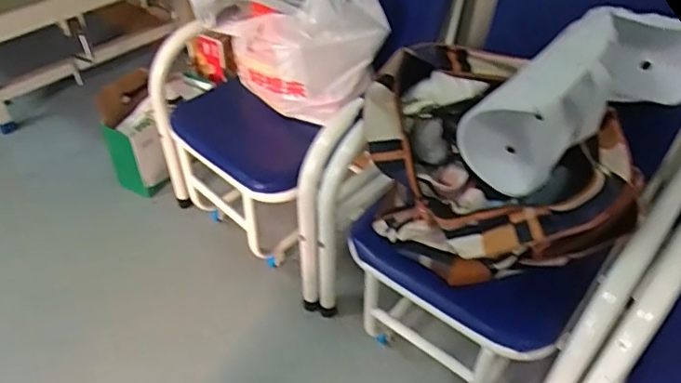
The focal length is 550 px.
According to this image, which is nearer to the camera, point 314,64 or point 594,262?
point 594,262

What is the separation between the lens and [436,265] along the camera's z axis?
37.09 inches

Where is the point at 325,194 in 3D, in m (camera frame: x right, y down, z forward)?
(-0.031, 0.007, 1.102)

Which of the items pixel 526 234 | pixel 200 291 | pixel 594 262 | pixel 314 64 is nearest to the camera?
pixel 526 234

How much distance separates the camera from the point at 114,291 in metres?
1.716

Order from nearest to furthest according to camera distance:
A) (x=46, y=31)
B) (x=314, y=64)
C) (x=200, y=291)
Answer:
(x=314, y=64) < (x=46, y=31) < (x=200, y=291)

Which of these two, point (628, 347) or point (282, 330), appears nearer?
point (628, 347)

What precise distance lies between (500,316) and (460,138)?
1.307 ft

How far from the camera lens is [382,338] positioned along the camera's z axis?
1.269 meters

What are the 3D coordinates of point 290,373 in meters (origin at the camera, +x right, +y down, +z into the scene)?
(-0.113, 0.413, 1.245)

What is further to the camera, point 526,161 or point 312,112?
point 312,112

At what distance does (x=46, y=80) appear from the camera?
152.4 centimetres

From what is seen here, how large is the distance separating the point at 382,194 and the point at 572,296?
41.6 cm

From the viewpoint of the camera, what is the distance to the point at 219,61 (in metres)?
1.610

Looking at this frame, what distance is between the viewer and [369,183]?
1220 mm

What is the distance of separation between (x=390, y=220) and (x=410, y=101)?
22.1 centimetres

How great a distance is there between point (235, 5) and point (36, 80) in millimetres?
733

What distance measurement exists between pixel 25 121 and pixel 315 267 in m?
1.013

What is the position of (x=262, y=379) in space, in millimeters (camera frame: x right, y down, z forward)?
(-175, 423, 1233)

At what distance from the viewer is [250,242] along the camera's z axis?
1.326 metres

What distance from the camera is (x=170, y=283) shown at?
1.675 meters

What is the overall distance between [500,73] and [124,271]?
1.277 metres

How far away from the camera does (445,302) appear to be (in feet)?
3.362
